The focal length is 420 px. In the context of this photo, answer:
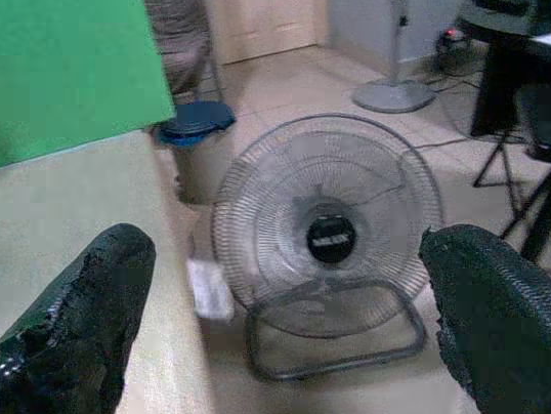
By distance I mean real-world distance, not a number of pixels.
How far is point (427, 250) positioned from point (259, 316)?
87.7cm

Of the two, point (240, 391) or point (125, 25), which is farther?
point (240, 391)

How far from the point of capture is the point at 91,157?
1.336ft

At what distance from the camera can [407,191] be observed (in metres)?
0.778

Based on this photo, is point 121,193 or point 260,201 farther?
point 260,201

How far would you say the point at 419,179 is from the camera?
2.523ft

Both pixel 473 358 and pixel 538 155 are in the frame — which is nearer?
pixel 473 358

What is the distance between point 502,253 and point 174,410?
0.176 m

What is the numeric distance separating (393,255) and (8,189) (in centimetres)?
64.1

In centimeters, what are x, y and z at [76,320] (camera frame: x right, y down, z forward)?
(-3.1, 1.8, 6.4)

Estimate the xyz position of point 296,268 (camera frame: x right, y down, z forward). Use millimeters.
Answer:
(38, 116, 783)

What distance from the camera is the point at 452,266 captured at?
89mm

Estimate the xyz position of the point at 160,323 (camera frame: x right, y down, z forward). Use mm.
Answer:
(-67, 68, 242)

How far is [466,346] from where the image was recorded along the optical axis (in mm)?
85

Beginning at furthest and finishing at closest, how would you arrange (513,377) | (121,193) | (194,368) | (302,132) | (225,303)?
(225,303)
(302,132)
(121,193)
(194,368)
(513,377)

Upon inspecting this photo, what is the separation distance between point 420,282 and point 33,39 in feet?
2.468

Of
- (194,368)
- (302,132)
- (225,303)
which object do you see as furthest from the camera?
(225,303)

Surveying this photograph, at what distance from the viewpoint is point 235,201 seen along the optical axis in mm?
785

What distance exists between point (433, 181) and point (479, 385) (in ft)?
2.434

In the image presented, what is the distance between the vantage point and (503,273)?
0.074 meters

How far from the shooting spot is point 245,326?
1.013m

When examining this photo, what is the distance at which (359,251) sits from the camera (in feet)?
2.533

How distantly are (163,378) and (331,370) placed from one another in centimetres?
74.5
